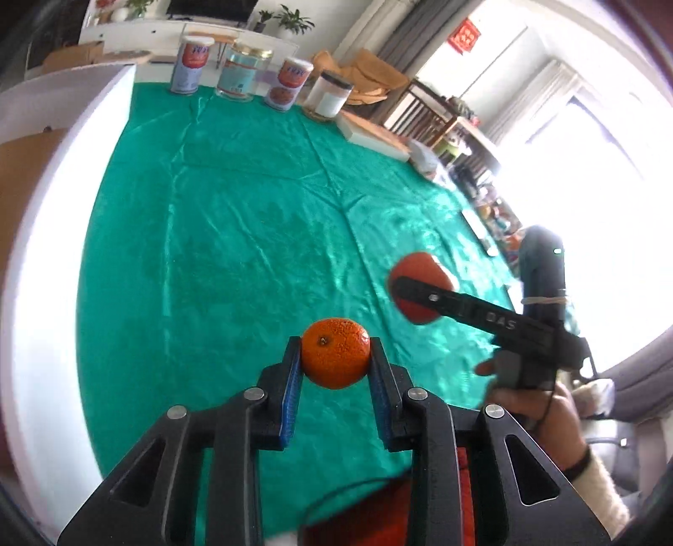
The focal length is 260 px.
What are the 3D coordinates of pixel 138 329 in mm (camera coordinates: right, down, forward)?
(-157, 41, 163)

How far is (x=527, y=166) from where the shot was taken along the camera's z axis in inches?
93.32

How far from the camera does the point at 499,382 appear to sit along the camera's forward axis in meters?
0.157

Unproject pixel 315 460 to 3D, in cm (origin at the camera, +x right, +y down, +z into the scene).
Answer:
(-1.6, 15.7, 18.3)

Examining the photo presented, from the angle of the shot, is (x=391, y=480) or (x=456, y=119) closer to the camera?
(x=391, y=480)

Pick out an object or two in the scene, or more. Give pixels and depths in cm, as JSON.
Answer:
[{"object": "mandarin", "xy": [335, 353], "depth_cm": 10.6}]

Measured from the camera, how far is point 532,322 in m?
0.142

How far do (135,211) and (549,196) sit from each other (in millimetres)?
3570

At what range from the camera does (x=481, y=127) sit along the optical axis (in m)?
2.614

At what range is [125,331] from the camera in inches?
6.12

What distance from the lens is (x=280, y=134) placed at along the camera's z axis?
409 millimetres

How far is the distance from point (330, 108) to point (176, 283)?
507mm

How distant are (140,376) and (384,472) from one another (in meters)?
0.238

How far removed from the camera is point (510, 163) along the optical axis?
2.522 meters

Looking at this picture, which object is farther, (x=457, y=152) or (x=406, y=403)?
(x=457, y=152)

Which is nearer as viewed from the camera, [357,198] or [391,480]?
[391,480]

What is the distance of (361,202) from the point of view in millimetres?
416

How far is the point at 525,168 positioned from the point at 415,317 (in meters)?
3.527
